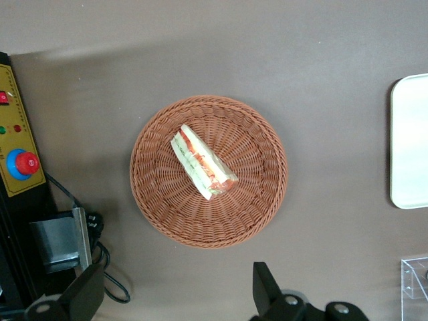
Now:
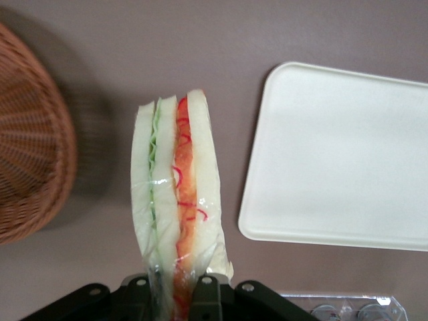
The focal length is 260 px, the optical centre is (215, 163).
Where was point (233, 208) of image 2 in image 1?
[383, 188]
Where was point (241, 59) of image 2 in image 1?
[369, 85]
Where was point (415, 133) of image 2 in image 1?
out of view
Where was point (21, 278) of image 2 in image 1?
[239, 273]
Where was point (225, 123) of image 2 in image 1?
[366, 129]
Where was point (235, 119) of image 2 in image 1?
[373, 124]
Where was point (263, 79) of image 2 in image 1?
[387, 94]
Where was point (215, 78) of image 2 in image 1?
[355, 102]
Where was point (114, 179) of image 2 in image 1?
[297, 186]
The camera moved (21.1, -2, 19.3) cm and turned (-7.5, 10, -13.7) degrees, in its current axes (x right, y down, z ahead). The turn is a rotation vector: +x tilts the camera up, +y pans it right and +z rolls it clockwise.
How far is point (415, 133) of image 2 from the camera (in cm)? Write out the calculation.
Match in image 1: out of view, so can't triangulate
Depth by eye ≈ 37.9 cm
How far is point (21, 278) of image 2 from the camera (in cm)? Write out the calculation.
Match in image 1: (239, 273)
Lens distortion: small
Without the rotation = (239, 273) rotated by (7.5, -10, 13.7) degrees = (172, 233)
Shift in x = 172 − 21 = 151 px
Pixels from centre = 172 − 215 = -43 px
Depth = (focal length × move right − pixels from centre × move ahead) ÷ shift = (260 × 21.1 − (-43) × 19.3) ÷ 151 = (5486 − (-829.9)) ÷ 151 = 6315.9 ÷ 151 = 41.8 cm
